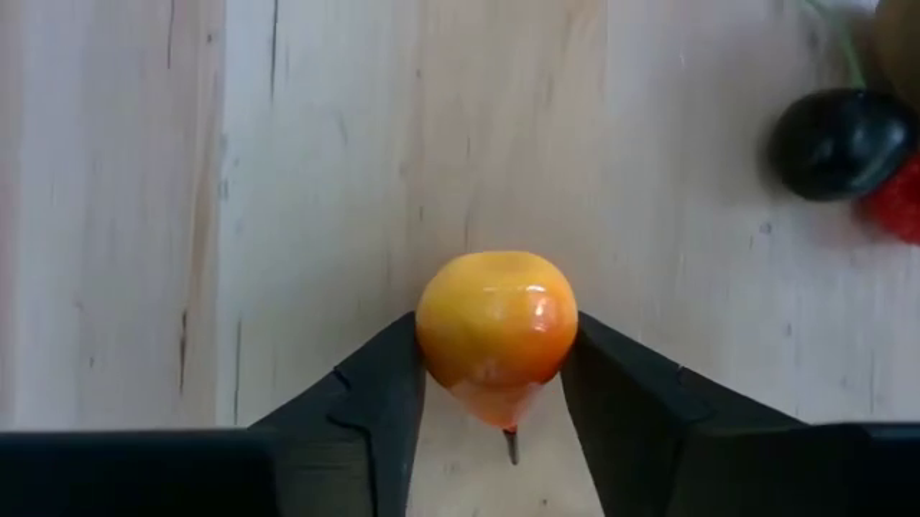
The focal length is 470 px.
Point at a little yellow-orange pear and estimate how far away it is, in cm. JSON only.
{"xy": [498, 335], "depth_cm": 8.3}
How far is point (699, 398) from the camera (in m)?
0.064
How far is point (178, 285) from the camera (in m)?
0.106
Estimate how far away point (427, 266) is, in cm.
10.9
